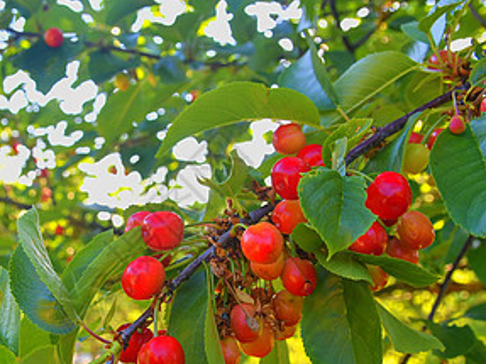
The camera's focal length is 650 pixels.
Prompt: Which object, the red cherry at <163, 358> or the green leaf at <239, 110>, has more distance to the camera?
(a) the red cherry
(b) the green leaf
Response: b

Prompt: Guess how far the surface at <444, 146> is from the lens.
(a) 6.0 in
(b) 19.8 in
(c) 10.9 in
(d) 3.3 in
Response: c

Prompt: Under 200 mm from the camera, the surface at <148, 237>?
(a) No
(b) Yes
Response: a

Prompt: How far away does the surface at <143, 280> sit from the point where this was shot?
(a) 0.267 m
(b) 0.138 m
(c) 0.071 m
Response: a

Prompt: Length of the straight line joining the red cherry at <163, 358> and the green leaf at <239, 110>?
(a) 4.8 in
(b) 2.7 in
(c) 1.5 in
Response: a

